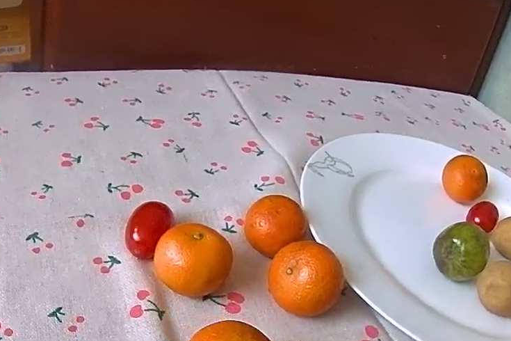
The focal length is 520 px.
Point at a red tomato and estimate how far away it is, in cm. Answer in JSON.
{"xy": [148, 227], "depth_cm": 22.4}
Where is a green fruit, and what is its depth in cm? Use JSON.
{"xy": [460, 252], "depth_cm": 23.7}
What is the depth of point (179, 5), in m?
0.383
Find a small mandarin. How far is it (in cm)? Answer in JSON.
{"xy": [464, 179], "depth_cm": 30.1}
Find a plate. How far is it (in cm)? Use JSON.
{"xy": [402, 224], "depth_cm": 28.0}
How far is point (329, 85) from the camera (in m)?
0.421
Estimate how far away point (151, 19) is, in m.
0.385
